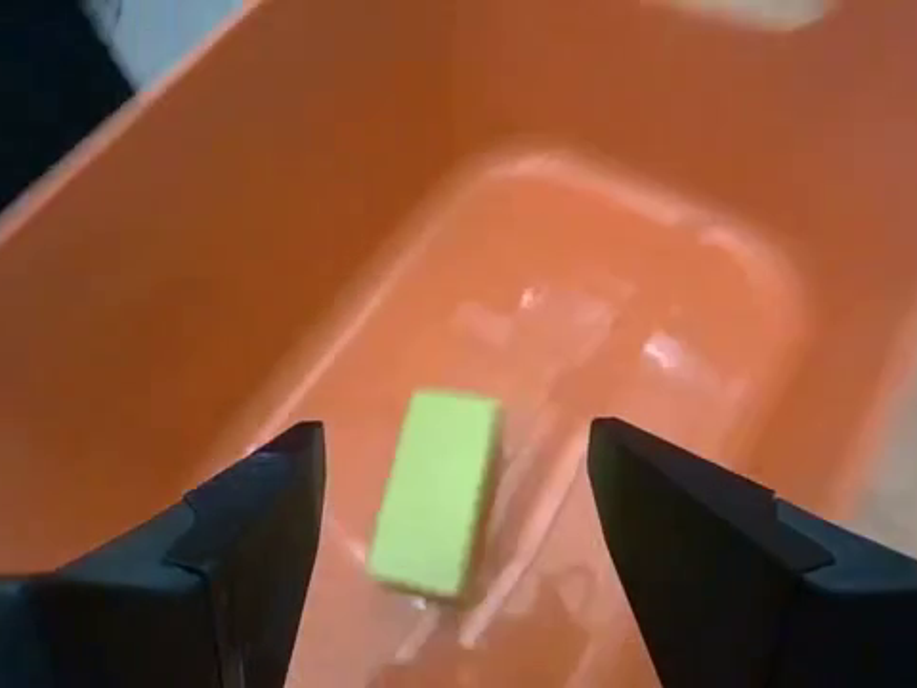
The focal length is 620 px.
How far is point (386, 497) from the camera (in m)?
0.19
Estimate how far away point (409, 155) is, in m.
0.26
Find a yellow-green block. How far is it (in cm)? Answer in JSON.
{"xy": [436, 495], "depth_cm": 19.1}
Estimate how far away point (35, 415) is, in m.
0.18
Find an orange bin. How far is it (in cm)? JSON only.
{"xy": [589, 209], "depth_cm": 26.2}
